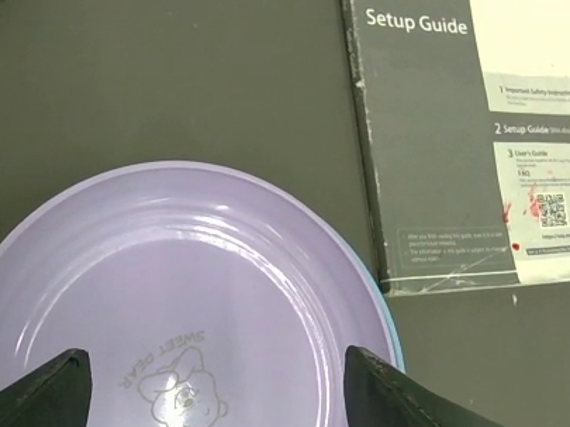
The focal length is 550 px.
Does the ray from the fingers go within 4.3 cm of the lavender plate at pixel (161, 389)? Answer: No
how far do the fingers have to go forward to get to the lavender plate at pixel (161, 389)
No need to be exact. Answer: Projected onto the approach axis, the distance from the fingertips to the lavender plate at pixel (161, 389) comes to 4 cm.
